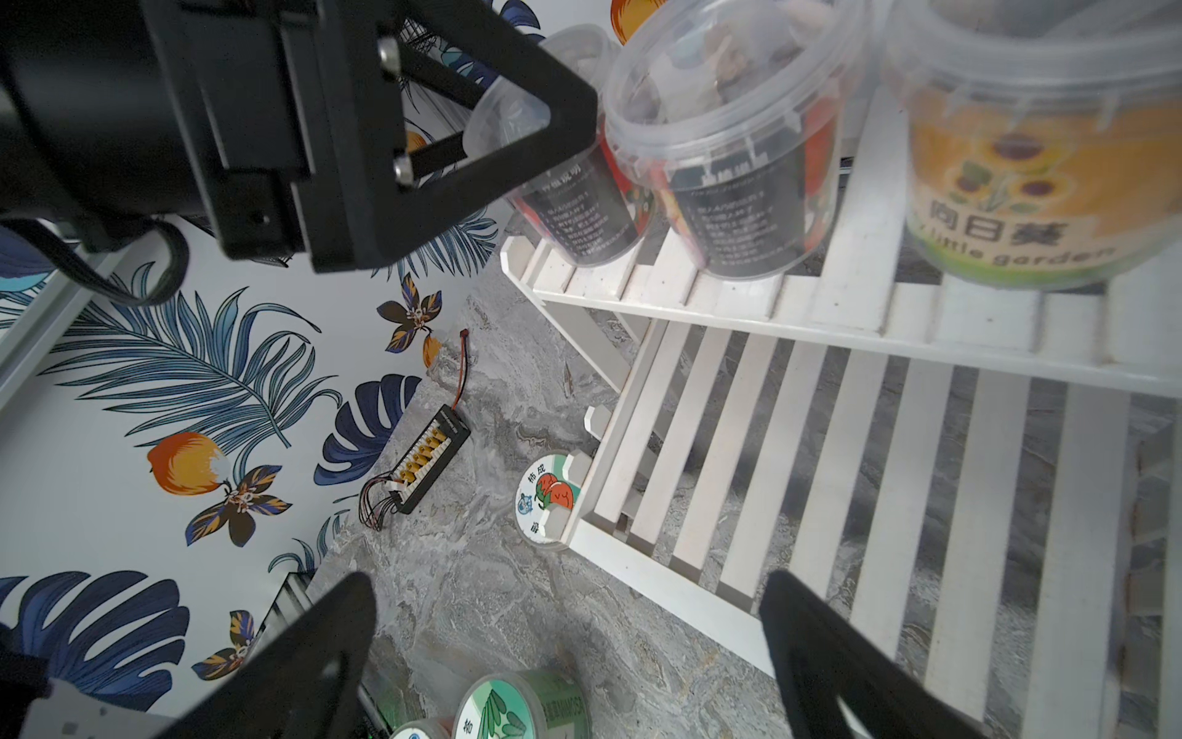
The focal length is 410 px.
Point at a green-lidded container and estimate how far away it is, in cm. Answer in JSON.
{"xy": [531, 704], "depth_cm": 31.6}
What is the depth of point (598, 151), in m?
0.154
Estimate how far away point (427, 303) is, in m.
0.744
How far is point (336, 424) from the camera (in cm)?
66.5
